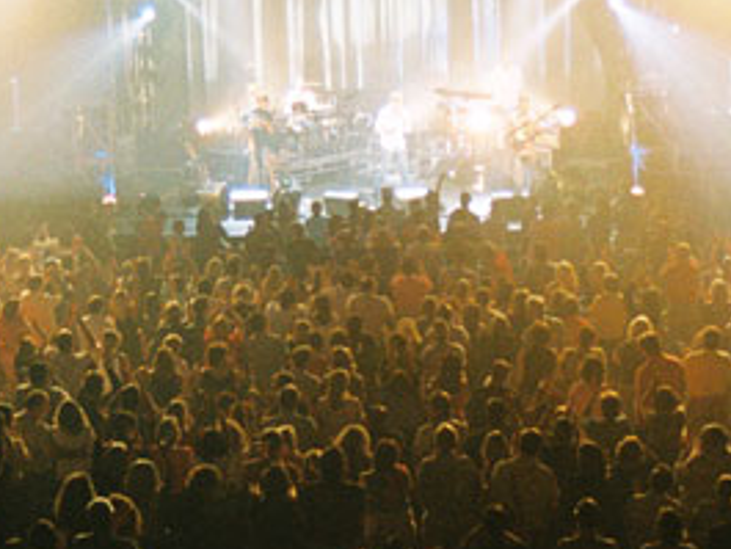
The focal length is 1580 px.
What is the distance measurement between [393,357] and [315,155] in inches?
948

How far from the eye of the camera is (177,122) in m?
34.0

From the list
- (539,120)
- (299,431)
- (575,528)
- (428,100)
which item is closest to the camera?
(575,528)

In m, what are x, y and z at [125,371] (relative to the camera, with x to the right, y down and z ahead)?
(-1.90, 0.76, 12.43)

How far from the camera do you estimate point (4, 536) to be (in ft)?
30.3

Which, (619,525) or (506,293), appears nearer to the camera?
(619,525)

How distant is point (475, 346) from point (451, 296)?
2.15m

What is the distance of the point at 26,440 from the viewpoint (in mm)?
9976

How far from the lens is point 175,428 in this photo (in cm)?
973

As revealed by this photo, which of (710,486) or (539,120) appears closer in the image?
(710,486)

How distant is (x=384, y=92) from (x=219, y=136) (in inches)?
163

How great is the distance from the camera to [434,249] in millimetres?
17769

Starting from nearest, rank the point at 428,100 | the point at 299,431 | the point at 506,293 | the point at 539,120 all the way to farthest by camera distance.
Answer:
the point at 299,431 → the point at 506,293 → the point at 539,120 → the point at 428,100

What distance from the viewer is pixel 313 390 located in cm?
1072

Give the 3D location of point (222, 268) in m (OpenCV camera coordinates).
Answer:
(-1.47, -0.06, 16.10)

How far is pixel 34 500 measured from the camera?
9.35 m

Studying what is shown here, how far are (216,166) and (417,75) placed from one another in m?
8.95

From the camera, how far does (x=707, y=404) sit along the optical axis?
448 inches

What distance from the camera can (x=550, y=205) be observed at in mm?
20731

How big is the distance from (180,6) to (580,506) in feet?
97.2

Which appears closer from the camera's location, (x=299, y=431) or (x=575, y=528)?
(x=575, y=528)

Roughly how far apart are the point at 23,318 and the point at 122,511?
17.7 feet

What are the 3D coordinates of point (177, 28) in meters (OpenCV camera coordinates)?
(-4.22, -5.51, 35.51)
